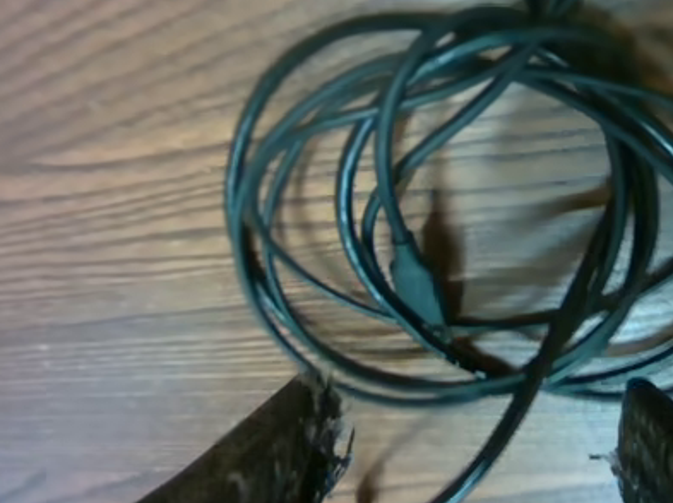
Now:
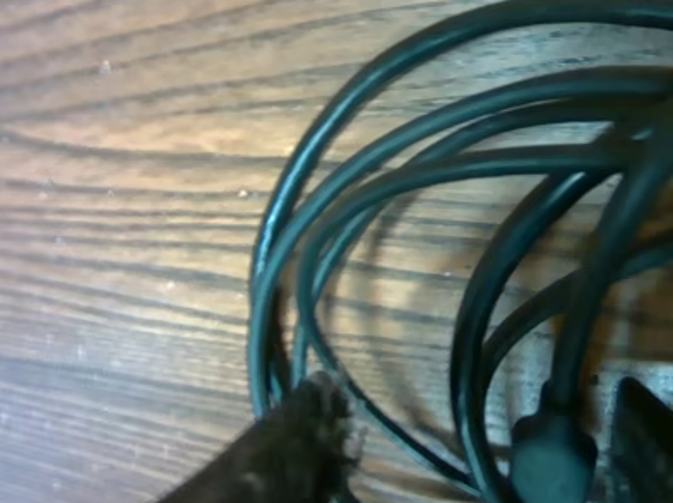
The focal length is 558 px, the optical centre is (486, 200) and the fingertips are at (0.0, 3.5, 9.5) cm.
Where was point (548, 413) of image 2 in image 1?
[396, 247]
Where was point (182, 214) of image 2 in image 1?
[171, 193]
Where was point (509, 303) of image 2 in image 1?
[363, 201]
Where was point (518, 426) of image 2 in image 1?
[390, 265]
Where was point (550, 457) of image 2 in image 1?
[408, 273]
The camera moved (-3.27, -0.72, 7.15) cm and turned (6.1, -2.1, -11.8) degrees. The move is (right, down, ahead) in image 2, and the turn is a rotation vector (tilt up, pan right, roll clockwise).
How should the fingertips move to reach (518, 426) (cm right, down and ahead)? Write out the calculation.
Match in image 1: (390, 265)
Lens distortion: small
With the camera's turn undone = (390, 265) rotated by (-6.1, 2.1, 11.8) degrees = (392, 306)
Disparity in x = 392 - 518 = -126 px
Pixels from centre = 392 - 486 = -94 px
Depth = (focal length * move right - pixels from centre * move ahead) / disparity = (558 * (-3.27) - (-94) * 7.15) / (-126) = (-1824.66 - (-672.1)) / (-126) = -1152.56 / (-126) = 9.1 cm
Right of the camera = (x - centre x) * depth / focal length = (518 - 486) * 9.1 / 558 = 0.5 cm
Down from the camera = (y - centre y) * depth / focal length = (426 - 200) * 9.1 / 558 = 3.7 cm
Offset = (right, down, depth) - fingertips = (0.5, 3.7, 9.1) - (0.0, 3.5, 9.5) = (0.5, 0.2, -0.4) cm
If I closed now, would that point be between the fingertips? yes
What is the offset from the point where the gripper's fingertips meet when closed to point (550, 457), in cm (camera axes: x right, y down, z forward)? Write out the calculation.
Match in image 1: (408, 273)
Lens distortion: small
With the camera's turn undone = (408, 273) rotated by (-6.1, 2.1, 11.8) degrees = (408, 318)
Disparity in x = 408 - 550 = -142 px
Pixels from centre = 408 - 486 = -78 px
Depth = (focal length * move right - pixels from centre * move ahead) / disparity = (558 * (-3.27) - (-78) * 7.15) / (-142) = (-1824.66 - (-557.7)) / (-142) = -1266.96 / (-142) = 8.9 cm
Right of the camera = (x - centre x) * depth / focal length = (550 - 486) * 8.9 / 558 = 1.0 cm
Down from the camera = (y - centre y) * depth / focal length = (457 - 200) * 8.9 / 558 = 4.1 cm
Offset = (right, down, depth) - fingertips = (1.0, 4.1, 8.9) - (0.0, 3.5, 9.5) = (1.0, 0.6, -0.6) cm
If I closed now, would that point be between the fingertips? yes
